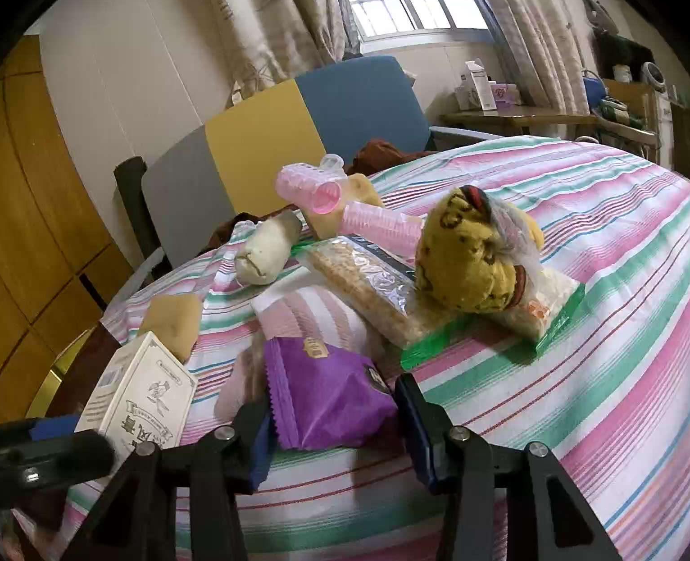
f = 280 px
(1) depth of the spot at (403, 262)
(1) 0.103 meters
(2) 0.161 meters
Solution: (2)
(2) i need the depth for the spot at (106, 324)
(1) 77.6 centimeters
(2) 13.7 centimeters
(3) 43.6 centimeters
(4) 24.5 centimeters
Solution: (3)
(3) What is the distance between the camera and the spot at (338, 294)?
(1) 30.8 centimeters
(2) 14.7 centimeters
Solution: (2)
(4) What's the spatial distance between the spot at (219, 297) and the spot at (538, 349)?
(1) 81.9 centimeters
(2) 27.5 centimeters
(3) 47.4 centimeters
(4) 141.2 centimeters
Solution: (2)
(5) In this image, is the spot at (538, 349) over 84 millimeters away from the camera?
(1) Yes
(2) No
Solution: (1)
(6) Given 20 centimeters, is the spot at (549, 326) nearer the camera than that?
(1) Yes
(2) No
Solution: (1)
